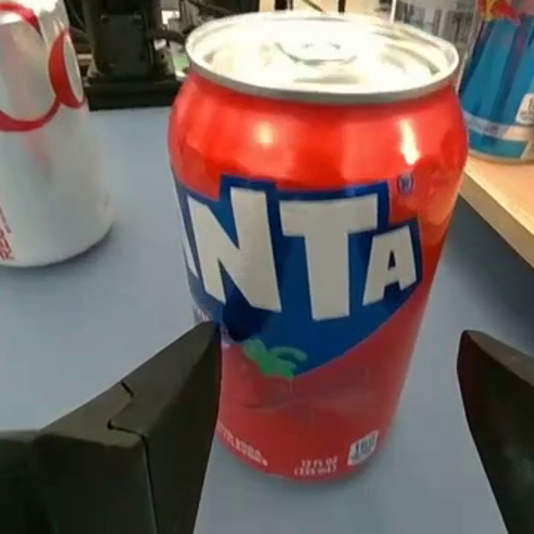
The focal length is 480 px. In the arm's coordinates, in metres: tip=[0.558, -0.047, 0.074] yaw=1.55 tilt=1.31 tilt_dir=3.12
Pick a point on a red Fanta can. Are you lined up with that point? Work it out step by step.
Red Fanta can: pixel (319, 239)
Spot straight below the gripper: (346, 349)
Error right in the image: about -0.007 m
Error up in the image: about 0.000 m
Image right, in the arm's axes = (cos(yaw), sin(yaw)) = (cos(1.55), sin(1.55)) = (0.021, 1.000)
Image up, in the arm's axes = (-sin(yaw), cos(yaw)) = (-1.000, 0.021)
Move = error right * image right + error up * image up = -0.007 * (0.021, 1.000) + 0.000 * (-1.000, 0.021) = (0.000, -0.007) m
Target = tip + move = (0.558, -0.047) + (0.000, -0.007) = (0.558, -0.054) m
Length of the move = sqrt(0.000^2 + (-0.007)^2) = 0.007 m
Lined up (within 0.02 m)? 0.007 < 0.02, so yes
